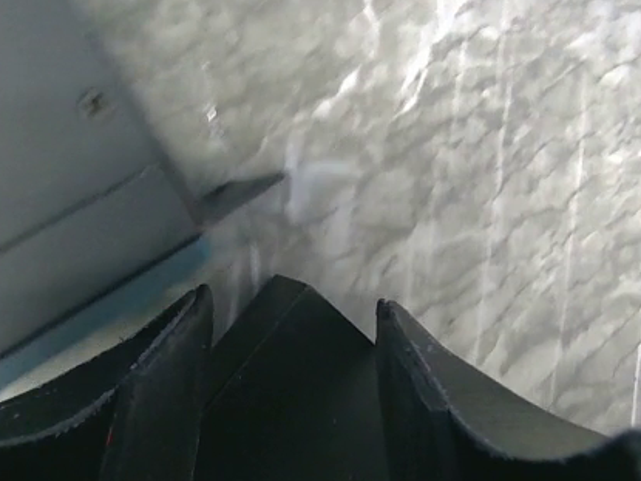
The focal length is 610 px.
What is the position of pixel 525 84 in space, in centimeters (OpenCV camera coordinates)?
(6.8, -5.2, 20.0)

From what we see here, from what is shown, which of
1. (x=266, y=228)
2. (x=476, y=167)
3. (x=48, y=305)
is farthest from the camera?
(x=476, y=167)

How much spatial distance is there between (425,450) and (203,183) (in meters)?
0.099

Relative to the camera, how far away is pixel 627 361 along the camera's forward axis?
0.224 meters

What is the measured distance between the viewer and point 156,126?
155 millimetres

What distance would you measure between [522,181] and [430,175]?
0.036 meters

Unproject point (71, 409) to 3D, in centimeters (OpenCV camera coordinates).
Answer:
(-3.3, 2.2, 8.0)

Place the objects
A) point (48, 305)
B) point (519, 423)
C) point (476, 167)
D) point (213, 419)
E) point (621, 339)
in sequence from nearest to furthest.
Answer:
point (519, 423), point (48, 305), point (213, 419), point (476, 167), point (621, 339)

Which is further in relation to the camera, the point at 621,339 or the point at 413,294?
the point at 621,339

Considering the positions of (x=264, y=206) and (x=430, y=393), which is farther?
(x=264, y=206)

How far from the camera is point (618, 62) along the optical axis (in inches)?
8.48

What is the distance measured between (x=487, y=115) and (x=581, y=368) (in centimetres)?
9.7

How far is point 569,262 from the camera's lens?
0.690ft

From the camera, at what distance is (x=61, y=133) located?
0.349 feet

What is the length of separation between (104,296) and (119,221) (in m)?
0.014

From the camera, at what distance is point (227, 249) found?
16.4cm

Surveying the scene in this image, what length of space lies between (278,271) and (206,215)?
26 millimetres

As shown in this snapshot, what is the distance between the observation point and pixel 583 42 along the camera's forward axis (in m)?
0.209

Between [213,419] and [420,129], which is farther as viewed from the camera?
[420,129]

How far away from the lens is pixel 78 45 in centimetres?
10.7

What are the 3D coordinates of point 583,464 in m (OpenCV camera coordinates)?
(0.018, 0.015, 0.041)

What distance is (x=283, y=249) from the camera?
6.68 inches
